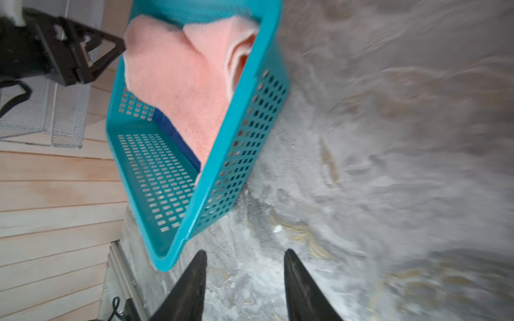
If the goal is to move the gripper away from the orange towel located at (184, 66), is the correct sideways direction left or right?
right
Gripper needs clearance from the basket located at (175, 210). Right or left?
right
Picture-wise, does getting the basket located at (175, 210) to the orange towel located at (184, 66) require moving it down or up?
up
